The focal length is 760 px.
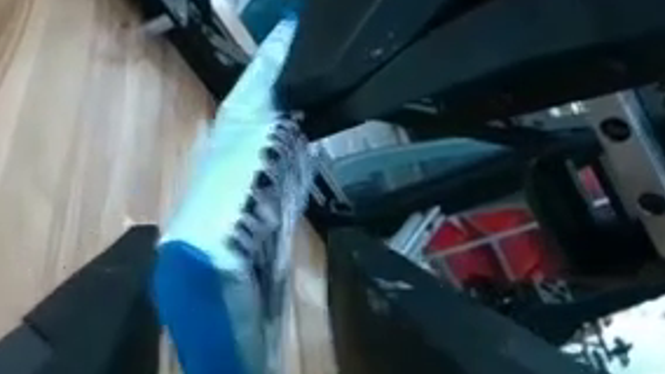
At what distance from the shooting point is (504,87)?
0.535ft

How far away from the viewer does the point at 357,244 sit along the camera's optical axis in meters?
0.098

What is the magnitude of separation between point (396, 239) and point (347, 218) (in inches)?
1.93

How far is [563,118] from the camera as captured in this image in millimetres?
191

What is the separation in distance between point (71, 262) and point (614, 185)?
0.793 ft

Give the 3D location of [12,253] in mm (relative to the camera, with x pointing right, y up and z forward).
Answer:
(-134, -29, 302)

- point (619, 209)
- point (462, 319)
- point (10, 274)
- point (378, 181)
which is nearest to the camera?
point (462, 319)

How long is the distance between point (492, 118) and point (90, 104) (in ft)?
0.974

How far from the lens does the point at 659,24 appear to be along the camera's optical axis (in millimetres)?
150

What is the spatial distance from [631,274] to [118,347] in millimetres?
163

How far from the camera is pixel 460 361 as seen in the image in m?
0.071

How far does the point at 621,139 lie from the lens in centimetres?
18.6

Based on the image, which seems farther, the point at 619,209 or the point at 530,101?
the point at 619,209

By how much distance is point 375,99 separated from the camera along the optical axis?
4.73 inches

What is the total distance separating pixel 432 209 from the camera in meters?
0.742

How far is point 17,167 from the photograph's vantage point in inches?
12.84

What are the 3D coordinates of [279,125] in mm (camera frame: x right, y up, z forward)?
(-8, 9, 111)

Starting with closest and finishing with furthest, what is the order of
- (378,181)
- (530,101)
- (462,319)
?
(462,319), (530,101), (378,181)

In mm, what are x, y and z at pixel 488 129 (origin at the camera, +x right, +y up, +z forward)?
(33, 13, 175)

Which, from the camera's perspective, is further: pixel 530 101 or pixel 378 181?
pixel 378 181

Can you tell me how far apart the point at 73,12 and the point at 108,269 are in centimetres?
38.6

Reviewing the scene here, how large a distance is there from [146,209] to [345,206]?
34.2 cm
